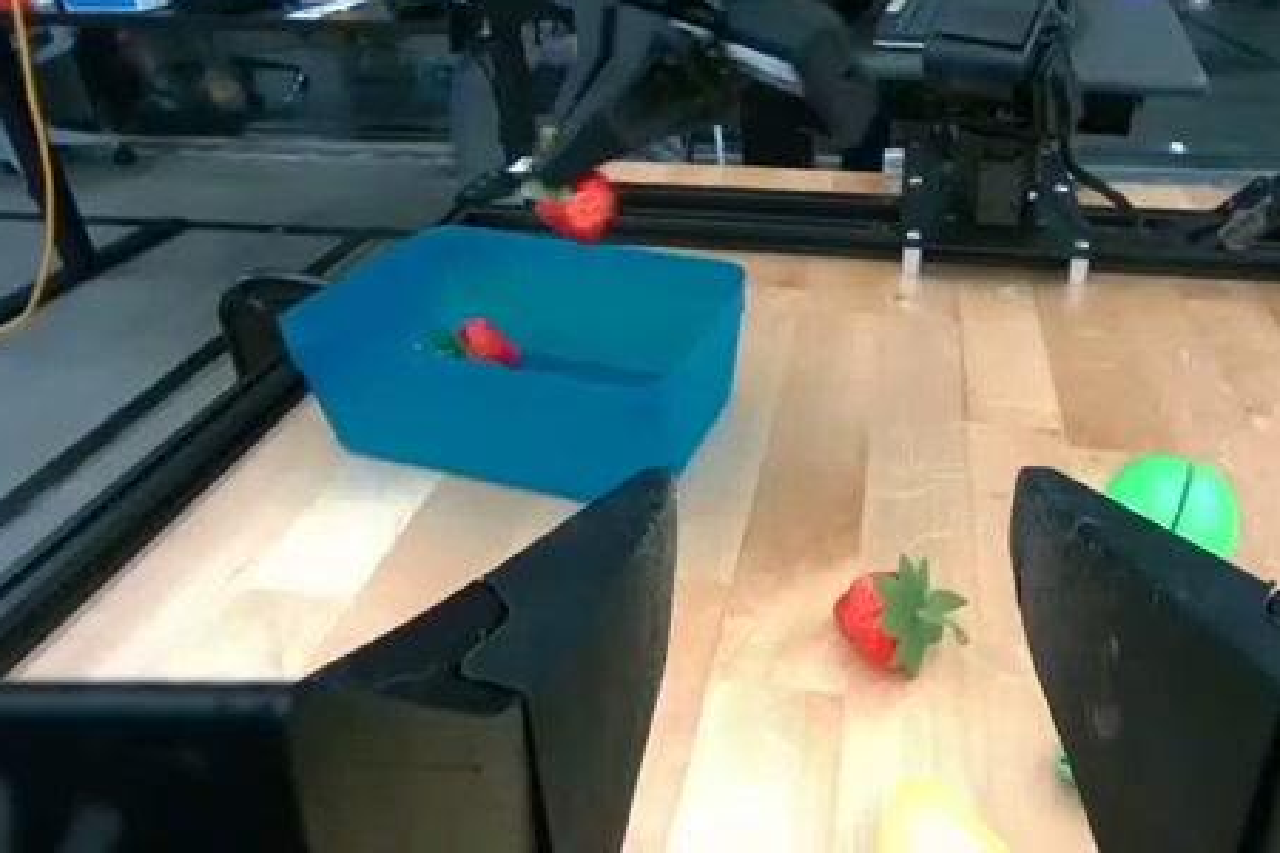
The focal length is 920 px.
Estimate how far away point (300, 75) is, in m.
3.486
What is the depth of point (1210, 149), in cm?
314.5
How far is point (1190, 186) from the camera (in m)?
0.692
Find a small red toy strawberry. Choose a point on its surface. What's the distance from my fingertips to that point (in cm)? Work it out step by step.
Where the fingertips would meet: at (853, 511), depth ≈ 11.0 cm
Small red toy strawberry: at (894, 612), depth ≈ 30.7 cm
Ahead = object depth - fingertip depth = 30.7 - 11.0 = 19.7 cm
Right of the fingertips ≈ 3.2 cm
Down from the fingertips ≈ 6.8 cm
Total distance = √(ahead² + right² + down²) = √(19.7² + 3.2² + 6.8²) = 21.1 cm
